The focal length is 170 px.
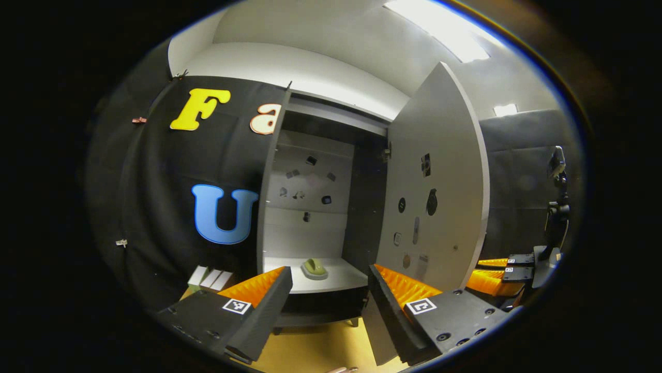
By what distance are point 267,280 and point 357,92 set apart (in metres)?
1.464

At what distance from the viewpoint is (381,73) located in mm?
1298

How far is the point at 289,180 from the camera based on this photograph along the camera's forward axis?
670 millimetres

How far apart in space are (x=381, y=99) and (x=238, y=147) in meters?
1.308

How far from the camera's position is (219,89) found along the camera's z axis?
61.6 centimetres

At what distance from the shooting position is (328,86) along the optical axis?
3.382 feet

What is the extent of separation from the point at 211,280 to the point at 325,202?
1.969 feet

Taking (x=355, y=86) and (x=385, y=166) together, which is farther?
(x=355, y=86)

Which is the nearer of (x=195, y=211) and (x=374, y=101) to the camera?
(x=195, y=211)

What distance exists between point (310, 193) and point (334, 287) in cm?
43.6

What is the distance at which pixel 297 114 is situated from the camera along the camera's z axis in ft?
1.441

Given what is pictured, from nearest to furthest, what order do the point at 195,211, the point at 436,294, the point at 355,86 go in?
the point at 436,294, the point at 195,211, the point at 355,86

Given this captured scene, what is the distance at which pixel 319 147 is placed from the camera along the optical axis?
73.3cm

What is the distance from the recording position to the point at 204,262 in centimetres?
55.8

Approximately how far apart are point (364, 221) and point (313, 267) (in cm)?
27.1

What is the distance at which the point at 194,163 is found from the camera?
579mm

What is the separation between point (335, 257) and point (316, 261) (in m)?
0.211

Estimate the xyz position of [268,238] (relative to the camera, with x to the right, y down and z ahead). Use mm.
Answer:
(-253, 226, 622)

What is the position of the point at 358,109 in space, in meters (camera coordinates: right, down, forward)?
(0.092, -0.287, 0.464)

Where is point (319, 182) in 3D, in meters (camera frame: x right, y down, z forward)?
(-0.043, -0.037, 0.725)

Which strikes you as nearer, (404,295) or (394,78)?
(404,295)

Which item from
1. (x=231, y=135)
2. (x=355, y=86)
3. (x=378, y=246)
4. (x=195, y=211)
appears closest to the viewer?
(x=378, y=246)

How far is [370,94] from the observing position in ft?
3.988
